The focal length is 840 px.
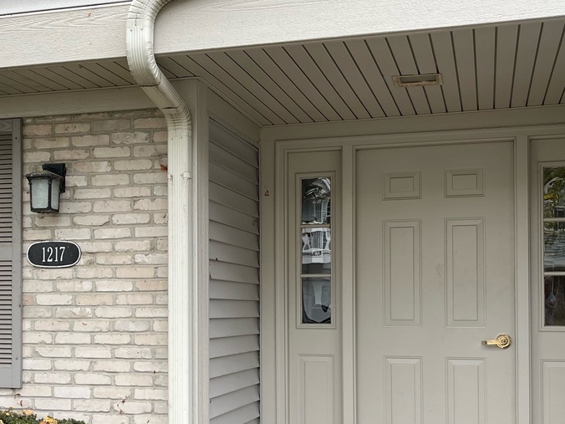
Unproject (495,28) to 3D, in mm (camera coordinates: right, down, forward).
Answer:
(830, -718, 3490)

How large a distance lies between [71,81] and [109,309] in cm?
118

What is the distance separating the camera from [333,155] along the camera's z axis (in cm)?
520

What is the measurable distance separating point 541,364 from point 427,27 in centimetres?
229

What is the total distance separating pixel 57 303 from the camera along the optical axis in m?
4.36

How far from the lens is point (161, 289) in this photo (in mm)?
4249

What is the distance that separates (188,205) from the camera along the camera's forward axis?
159 inches

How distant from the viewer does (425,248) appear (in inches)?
198

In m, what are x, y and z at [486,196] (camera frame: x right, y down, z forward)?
(1.16, -0.08, 4.99)

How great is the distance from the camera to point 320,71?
4.06 metres

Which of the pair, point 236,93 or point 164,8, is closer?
point 164,8

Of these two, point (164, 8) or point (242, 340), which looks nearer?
point (164, 8)

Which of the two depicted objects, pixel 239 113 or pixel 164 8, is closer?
pixel 164 8

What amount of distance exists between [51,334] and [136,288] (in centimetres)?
55

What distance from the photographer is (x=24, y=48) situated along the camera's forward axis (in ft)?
12.8

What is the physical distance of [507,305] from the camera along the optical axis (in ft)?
16.1

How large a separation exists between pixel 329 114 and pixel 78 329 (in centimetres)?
190

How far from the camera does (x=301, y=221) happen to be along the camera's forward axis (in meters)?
5.21

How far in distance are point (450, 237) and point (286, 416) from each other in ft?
4.75

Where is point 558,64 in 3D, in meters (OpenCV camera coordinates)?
(1.25, -0.66, 4.07)

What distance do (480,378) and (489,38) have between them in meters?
2.11
